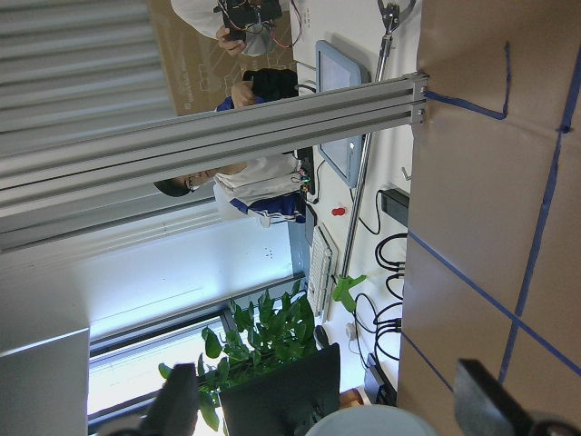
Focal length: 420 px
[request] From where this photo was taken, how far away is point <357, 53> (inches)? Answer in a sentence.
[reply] The range from the camera to point <357, 53> is 34.6 in.
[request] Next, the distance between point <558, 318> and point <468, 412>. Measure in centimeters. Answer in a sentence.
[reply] Point <558, 318> and point <468, 412> are 42.7 cm apart.
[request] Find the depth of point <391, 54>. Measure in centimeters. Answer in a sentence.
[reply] The estimated depth of point <391, 54> from the camera is 76.4 cm.
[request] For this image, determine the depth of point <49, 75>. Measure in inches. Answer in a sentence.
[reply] From the lens, point <49, 75> is about 113.0 in away.
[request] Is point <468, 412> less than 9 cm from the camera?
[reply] no
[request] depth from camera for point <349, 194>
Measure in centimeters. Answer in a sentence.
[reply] Point <349, 194> lies at roughly 108.6 cm from the camera.
